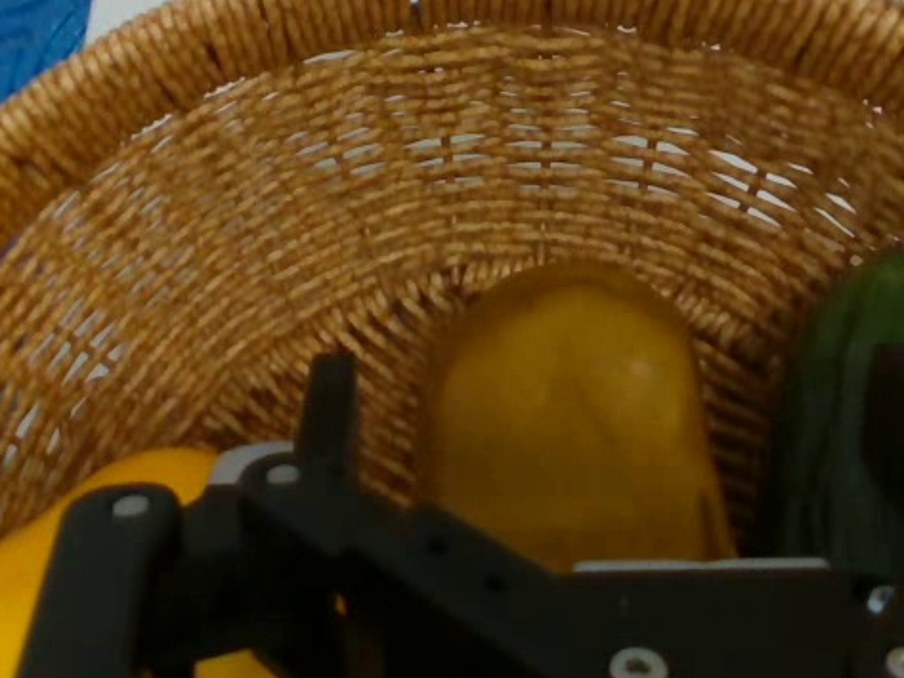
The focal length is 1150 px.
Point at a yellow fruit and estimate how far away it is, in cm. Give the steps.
Position in the image: (564, 423)
Edge pixels: (422, 430), (702, 406)
Span in the image = √((702 − 422)² + (430 − 406)²) = 281 px
Real span ≈ 5.0 cm
Depth = focal length × real span ÷ span in the image = 1150 × 5.0 ÷ 281 = 20.5 cm
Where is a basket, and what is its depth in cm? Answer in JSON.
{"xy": [289, 167], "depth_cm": 24.6}
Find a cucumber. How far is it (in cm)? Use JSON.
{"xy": [828, 510], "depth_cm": 19.1}
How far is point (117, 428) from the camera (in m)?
0.257
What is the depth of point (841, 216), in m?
0.226
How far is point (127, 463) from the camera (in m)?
0.208
